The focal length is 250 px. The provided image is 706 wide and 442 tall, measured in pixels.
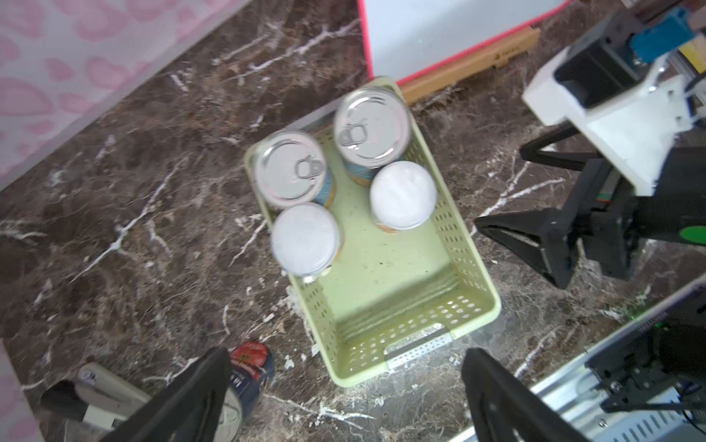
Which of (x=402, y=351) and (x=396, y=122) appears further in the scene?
(x=402, y=351)

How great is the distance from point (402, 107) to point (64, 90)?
0.52 meters

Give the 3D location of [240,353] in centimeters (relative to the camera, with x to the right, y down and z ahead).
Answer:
(-14.4, 17.1, 34.2)

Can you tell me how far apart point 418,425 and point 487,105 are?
0.45m

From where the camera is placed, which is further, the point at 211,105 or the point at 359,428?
the point at 211,105

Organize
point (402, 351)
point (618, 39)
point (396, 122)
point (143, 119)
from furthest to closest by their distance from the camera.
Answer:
point (143, 119), point (402, 351), point (396, 122), point (618, 39)

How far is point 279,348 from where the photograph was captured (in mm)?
378

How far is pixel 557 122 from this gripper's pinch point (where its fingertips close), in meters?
0.18

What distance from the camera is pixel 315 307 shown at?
0.32 metres

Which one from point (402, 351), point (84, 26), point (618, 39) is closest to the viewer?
point (618, 39)

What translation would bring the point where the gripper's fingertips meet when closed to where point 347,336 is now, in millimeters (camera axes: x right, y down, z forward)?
(3, 111, 271)

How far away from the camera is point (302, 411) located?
370mm

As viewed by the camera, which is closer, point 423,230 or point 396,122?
point 396,122

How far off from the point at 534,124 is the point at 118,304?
0.70m

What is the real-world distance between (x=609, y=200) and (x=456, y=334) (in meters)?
0.18

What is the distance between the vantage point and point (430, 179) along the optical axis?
9.93 inches

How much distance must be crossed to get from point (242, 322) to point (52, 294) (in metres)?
0.34

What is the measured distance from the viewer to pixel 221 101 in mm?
408

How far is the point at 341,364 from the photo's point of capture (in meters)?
0.31

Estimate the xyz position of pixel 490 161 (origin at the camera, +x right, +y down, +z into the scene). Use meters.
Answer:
(0.215, -0.081, 0.365)

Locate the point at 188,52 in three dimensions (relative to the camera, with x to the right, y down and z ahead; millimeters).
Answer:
(-266, -268, 419)

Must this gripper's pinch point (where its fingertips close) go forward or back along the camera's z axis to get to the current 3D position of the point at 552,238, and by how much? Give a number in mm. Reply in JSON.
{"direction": "forward", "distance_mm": 74}

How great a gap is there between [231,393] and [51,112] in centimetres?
50.0

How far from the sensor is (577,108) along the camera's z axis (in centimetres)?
14.1

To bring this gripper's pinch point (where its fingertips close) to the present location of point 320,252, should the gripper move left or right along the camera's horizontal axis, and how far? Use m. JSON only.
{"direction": "left", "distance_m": 0.024}

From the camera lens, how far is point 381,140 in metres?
0.27

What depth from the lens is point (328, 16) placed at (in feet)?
1.31
